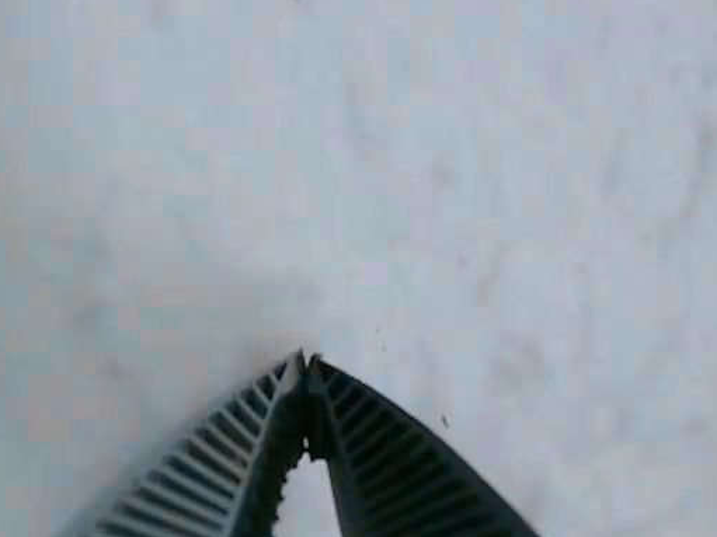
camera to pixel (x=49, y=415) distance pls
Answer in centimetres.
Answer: 13.6 centimetres, roughly.
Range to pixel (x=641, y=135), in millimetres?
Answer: Estimated at 136 millimetres.
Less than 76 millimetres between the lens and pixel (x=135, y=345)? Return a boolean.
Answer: False
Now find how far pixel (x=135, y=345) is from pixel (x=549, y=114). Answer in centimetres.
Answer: Close to 10.1 centimetres.
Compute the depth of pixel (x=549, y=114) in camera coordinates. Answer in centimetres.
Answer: Approximately 13.5 centimetres.
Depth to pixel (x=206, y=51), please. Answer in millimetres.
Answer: About 134 millimetres from the camera.
